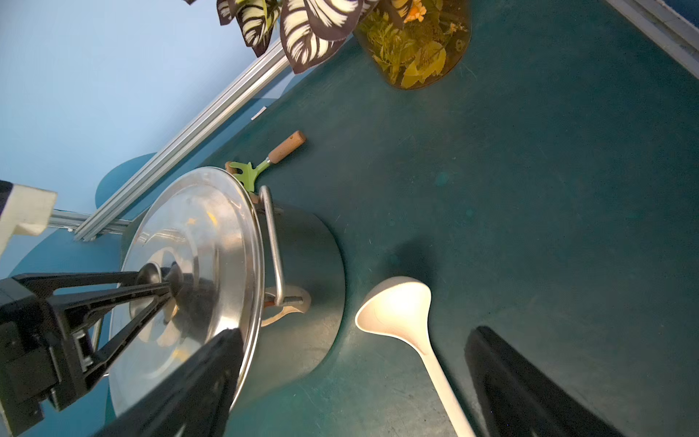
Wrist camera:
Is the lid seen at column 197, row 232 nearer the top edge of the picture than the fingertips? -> Yes
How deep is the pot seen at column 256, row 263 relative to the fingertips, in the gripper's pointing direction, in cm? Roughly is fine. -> 12 centimetres
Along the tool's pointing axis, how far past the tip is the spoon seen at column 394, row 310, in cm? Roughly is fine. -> 14 centimetres
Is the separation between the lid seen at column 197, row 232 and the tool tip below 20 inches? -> Yes
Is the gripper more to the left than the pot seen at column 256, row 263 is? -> No
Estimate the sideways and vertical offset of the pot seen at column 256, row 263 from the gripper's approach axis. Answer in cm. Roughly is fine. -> Left: 9 centimetres / down: 5 centimetres
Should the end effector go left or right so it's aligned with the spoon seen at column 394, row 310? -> Right
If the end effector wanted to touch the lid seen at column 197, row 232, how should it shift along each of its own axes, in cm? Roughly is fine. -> Left: 16 centimetres / down: 4 centimetres / forward: 15 centimetres
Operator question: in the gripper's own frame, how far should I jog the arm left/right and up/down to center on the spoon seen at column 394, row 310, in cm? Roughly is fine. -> Right: 5 centimetres / down: 13 centimetres
